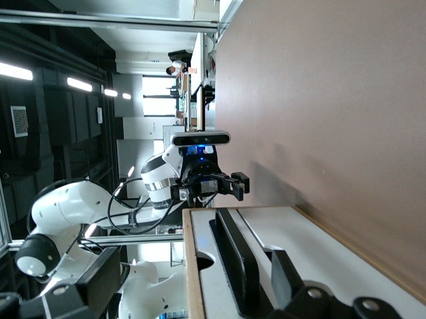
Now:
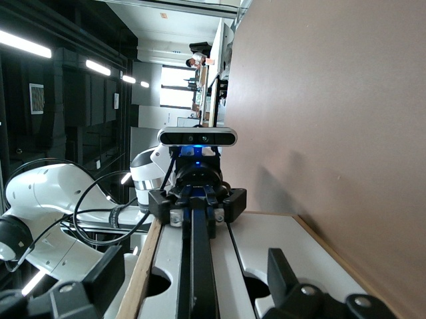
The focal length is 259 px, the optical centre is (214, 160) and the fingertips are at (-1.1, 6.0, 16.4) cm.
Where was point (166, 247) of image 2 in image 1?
[201, 236]
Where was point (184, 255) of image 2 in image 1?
[217, 239]
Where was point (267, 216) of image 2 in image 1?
[269, 208]
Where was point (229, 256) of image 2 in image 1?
[248, 238]
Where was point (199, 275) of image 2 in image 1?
[239, 246]
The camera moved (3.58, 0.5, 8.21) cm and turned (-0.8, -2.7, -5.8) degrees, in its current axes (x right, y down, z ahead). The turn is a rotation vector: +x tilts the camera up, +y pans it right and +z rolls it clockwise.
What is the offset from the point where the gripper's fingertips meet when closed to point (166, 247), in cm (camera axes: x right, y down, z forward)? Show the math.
Match in image 1: (201, 236)
Lens distortion: small
Without the rotation = (201, 236) rotated by (0.8, 2.7, 5.8) degrees = (206, 231)
Disparity in x = 206 - 166 = 40 px
Pixels from centre = 206 - 214 = -8 px
Depth = (focal length * move right - pixels from centre * move ahead) / disparity = (259 * 3.58 - (-8) * 8.21) / 40 = (927.22 - (-65.68)) / 40 = 992.9 / 40 = 24.8 cm
Right of the camera = (x - centre x) * depth / focal length = (166 - 214) * 24.8 / 259 = -4.6 cm
Down from the camera = (y - centre y) * depth / focal length = (247 - 160) * 24.8 / 259 = 8.3 cm
Offset = (right, down, depth) - fingertips = (-4.6, 8.3, 24.8) - (-1.1, 6.0, 16.4) = (-3.5, 2.3, 8.4) cm
Would closing now pinch that exact spot? no
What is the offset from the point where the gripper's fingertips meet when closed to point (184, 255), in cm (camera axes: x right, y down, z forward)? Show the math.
Match in image 1: (217, 239)
Lens distortion: small
Without the rotation = (217, 239) rotated by (0.8, 2.7, 5.8) degrees = (221, 236)
Disparity in x = 221 - 184 = 37 px
Pixels from centre = 221 - 214 = 7 px
Depth = (focal length * move right - pixels from centre * move ahead) / disparity = (259 * 3.58 - 7 * 8.21) / 37 = (927.22 - 57.47) / 37 = 869.75 / 37 = 23.5 cm
Right of the camera = (x - centre x) * depth / focal length = (184 - 214) * 23.5 / 259 = -2.7 cm
Down from the camera = (y - centre y) * depth / focal length = (255 - 160) * 23.5 / 259 = 8.6 cm
Offset = (right, down, depth) - fingertips = (-2.7, 8.6, 23.5) - (-1.1, 6.0, 16.4) = (-1.6, 2.6, 7.1) cm
Would closing now pinch that exact spot? no
